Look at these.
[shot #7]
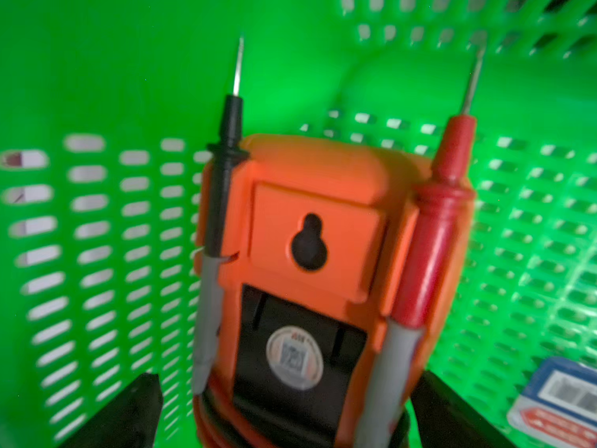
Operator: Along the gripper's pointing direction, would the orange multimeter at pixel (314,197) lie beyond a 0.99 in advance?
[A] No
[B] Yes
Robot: A
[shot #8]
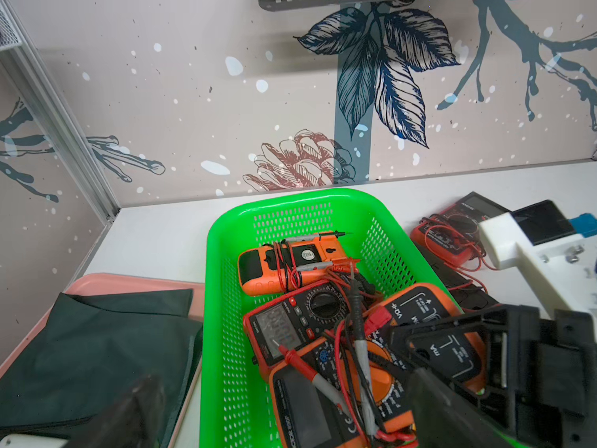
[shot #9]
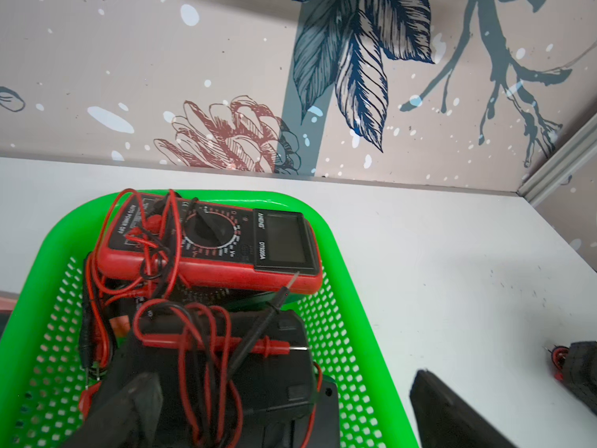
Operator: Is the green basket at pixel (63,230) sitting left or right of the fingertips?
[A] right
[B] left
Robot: B
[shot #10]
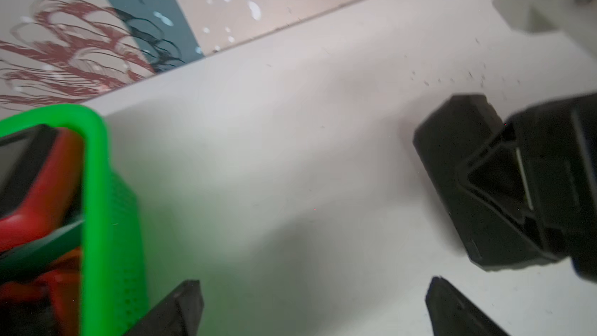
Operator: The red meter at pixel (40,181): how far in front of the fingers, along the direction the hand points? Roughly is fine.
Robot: 3 in.
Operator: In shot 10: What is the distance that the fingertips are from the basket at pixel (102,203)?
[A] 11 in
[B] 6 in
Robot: B
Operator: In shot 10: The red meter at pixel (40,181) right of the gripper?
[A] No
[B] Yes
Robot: A
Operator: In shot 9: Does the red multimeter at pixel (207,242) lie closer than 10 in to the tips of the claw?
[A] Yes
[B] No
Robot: A
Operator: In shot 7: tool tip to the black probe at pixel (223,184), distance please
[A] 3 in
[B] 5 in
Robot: A
